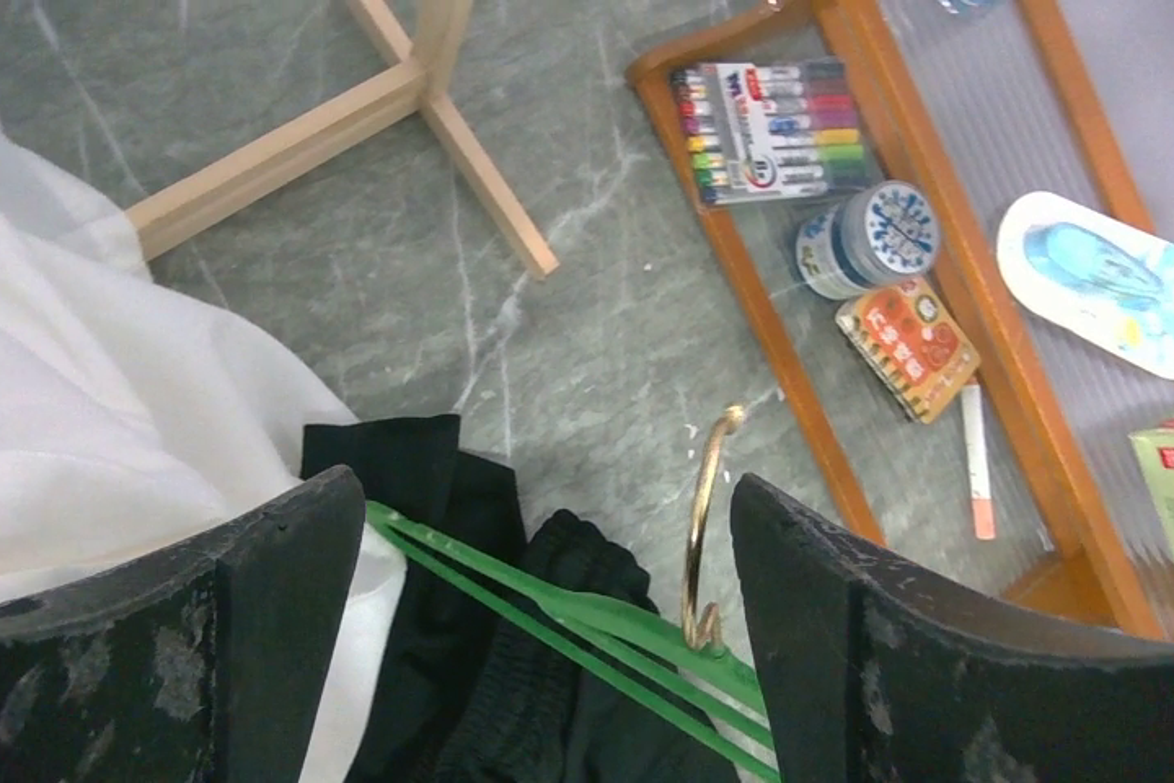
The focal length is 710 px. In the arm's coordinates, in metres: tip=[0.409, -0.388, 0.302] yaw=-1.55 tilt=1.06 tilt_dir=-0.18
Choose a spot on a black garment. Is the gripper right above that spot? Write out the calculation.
Black garment: pixel (525, 721)
Where the gripper would land: (409, 485)
Gap right in the picture ~ 0.059 m
Gap up in the picture ~ -0.118 m
Picture right, in the arm's axes = (cos(yaw), sin(yaw)) = (cos(-1.55), sin(-1.55)) = (0.021, -1.000)
Picture up, in the arm's axes = (-sin(yaw), cos(yaw)) = (1.000, 0.021)
Move = gap right * picture right + gap up * picture up = 0.059 * (0.021, -1.000) + (-0.118) * (1.000, 0.021) = (-0.117, -0.061) m
Target = tip + move = (0.409, -0.388) + (-0.117, -0.061) = (0.292, -0.449) m
Distance to move = sqrt((-0.117)**2 + (-0.061)**2) = 0.132 m
Lined up (within 0.02 m)? 0.132 >= 0.02, so no
